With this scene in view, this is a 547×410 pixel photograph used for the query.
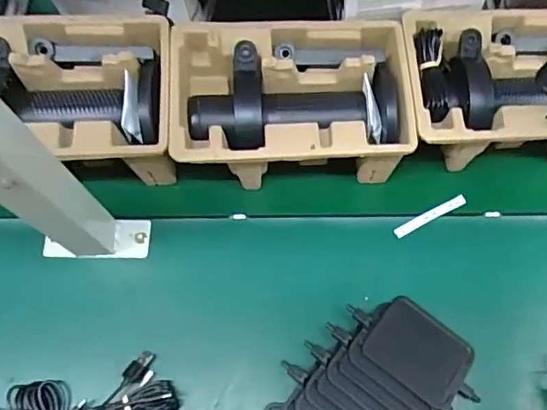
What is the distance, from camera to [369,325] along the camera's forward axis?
52.1 cm

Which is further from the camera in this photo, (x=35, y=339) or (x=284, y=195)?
(x=284, y=195)

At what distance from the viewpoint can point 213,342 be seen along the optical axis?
56.7cm

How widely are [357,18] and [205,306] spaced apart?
1.071 feet

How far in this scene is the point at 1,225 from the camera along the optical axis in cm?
57.4

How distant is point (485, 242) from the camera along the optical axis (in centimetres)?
62.1

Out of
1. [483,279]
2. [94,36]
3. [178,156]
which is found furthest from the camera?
[483,279]

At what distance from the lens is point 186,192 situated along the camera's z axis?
0.617 m

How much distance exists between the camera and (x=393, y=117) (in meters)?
0.514

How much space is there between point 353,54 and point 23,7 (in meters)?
0.375

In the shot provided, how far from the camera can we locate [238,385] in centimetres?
54.5

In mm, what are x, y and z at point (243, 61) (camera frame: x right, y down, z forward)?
(-27, -137, 543)

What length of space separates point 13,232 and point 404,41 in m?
0.423

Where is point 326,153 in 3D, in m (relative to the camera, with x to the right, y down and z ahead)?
(0.049, -0.047, 0.504)

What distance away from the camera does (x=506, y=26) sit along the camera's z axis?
21.83 inches

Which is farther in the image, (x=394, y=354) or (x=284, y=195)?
(x=284, y=195)

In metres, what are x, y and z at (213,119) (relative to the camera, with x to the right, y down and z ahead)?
(-0.055, -0.080, 0.540)

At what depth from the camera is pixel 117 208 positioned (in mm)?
592

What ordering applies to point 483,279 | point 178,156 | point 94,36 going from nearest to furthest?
point 178,156
point 94,36
point 483,279

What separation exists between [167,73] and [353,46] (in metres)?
0.180

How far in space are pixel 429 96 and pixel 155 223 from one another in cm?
30.3

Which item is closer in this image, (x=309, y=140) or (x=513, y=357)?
(x=309, y=140)

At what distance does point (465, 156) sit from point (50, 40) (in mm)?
416
